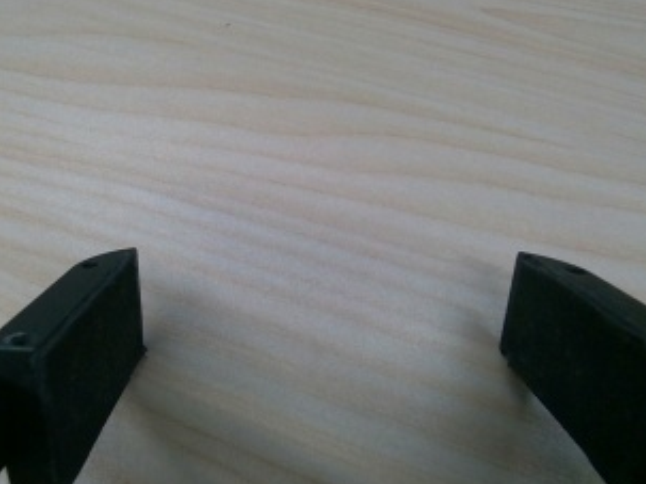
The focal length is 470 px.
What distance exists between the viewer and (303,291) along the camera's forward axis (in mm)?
108

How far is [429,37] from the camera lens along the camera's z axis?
6.19 inches

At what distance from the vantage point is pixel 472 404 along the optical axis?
0.099m

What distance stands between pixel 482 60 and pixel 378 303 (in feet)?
0.305

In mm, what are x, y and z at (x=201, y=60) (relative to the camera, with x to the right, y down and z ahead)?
(-39, -58, 144)

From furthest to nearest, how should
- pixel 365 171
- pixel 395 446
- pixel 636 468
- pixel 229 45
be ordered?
pixel 229 45 → pixel 365 171 → pixel 395 446 → pixel 636 468

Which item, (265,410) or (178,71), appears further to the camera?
(178,71)

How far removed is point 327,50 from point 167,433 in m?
0.121

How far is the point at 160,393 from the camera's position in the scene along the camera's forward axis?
0.094m

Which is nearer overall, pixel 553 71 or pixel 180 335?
pixel 180 335

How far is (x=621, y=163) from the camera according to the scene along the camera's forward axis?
0.136 meters

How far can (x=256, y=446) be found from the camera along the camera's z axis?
0.298ft

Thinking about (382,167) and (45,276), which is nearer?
(45,276)

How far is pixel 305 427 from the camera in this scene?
0.094m

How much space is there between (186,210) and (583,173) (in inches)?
4.22

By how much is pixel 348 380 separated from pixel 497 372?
0.106 ft

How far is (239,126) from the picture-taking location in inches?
5.17

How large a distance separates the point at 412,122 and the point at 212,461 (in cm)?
10.3

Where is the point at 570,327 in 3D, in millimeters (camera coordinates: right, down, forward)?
(38, 13, 76)

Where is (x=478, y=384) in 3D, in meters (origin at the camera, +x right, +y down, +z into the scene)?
(0.033, 0.030, 0.102)

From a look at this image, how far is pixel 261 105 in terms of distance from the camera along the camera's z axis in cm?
13.6

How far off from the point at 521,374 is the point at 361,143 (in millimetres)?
70

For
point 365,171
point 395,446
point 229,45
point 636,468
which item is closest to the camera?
point 636,468
